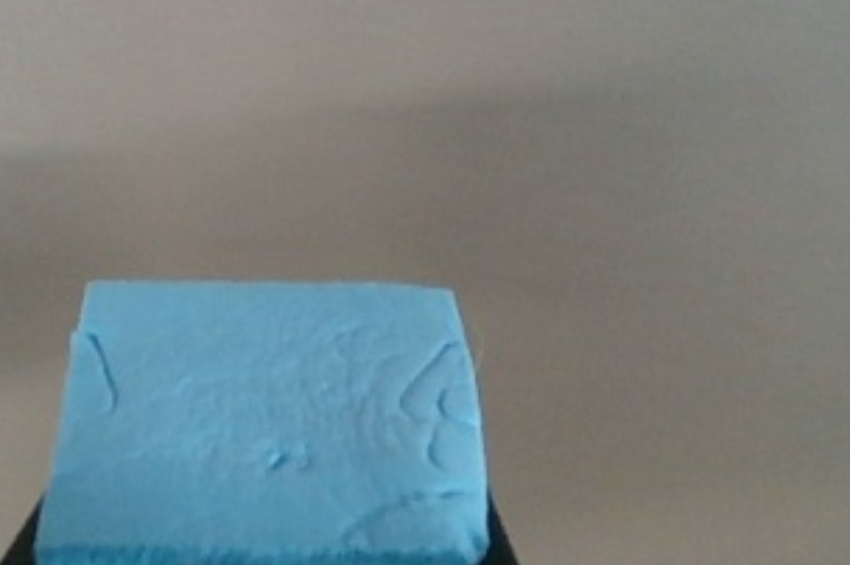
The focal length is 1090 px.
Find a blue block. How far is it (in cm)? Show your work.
Position in the image: (264, 518)
Edges: (37, 553), (482, 553)
Span in the image = 482 - 37 = 445 px
Physical span ~ 5.2 cm
Depth = focal length * physical span / span in the image = 1090 * 5.2 / 445 = 12.7 cm
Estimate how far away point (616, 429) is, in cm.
35.0
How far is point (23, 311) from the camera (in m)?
0.31
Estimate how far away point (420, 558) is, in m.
0.13
